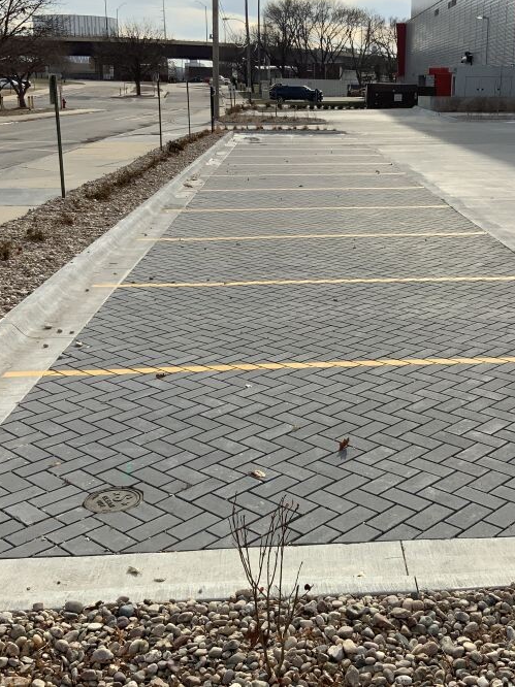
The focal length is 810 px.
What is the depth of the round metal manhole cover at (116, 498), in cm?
393.8
